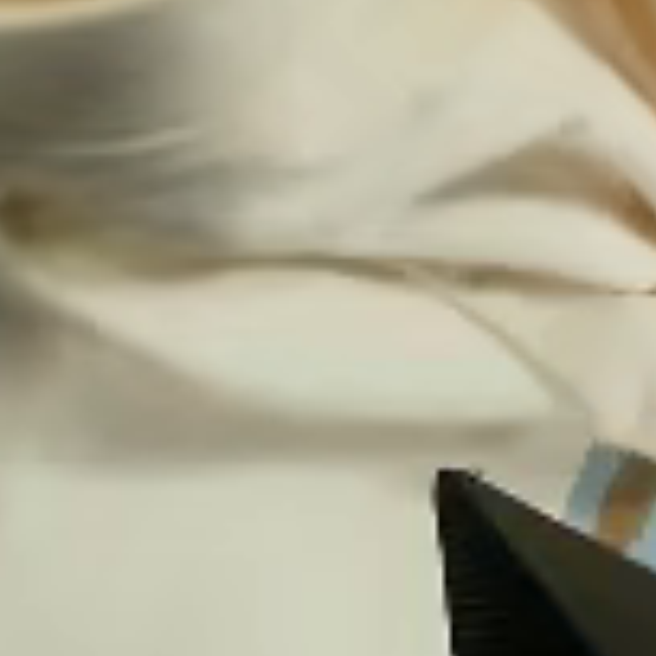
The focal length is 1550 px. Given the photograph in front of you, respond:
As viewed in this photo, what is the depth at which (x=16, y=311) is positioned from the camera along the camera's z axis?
0.20 metres

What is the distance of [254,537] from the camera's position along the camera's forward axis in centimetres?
26.4

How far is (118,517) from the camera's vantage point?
233 millimetres

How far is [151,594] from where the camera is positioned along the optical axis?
24.7 cm

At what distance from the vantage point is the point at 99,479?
0.23 metres

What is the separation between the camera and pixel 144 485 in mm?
235

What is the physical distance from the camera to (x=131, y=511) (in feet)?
0.77

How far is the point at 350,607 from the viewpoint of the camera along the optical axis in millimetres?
300

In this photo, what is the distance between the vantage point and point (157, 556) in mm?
245
